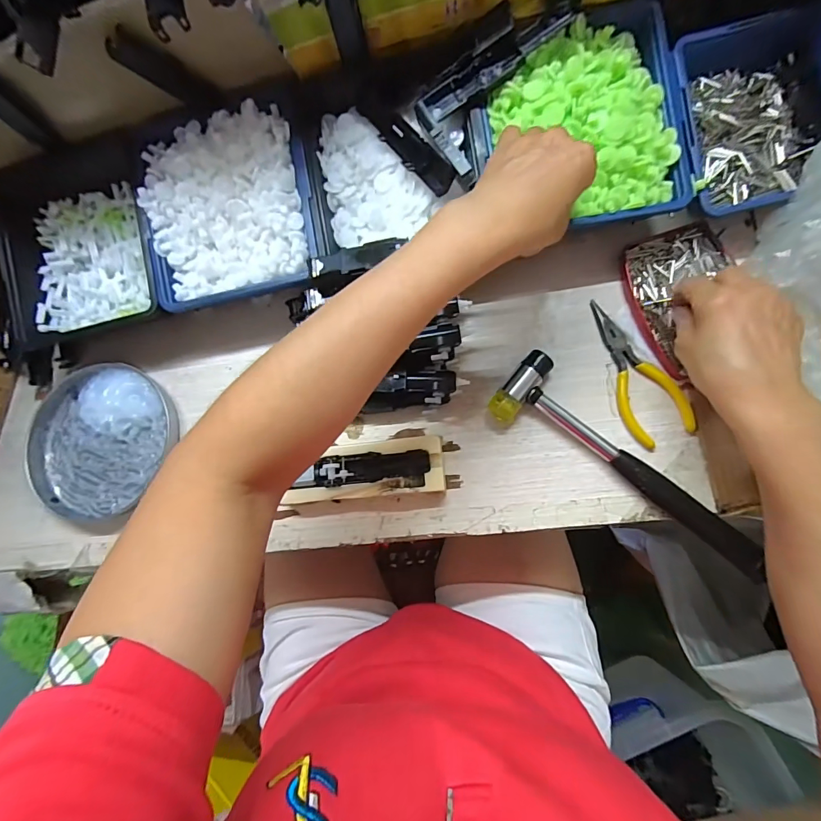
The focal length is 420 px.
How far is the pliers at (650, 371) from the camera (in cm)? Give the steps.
Edge pixels: (591, 300), (693, 433)
True size across the view ≈ 13.8 cm
Size in the image = √((693 - 591)² + (433 - 300)²) = 168 px
Distance from the camera = focal length · true size / size in the image = 420 · 13.8 / 168 = 34.5 cm
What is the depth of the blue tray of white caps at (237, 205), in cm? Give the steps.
Edge pixels: (218, 111), (258, 295)
True size across the view ≈ 16.3 cm
Size in the image = √((258 - 218)² + (295 - 111)²) = 188 px
Distance from the camera = focal length · true size / size in the image = 420 · 16.3 / 188 = 36.4 cm
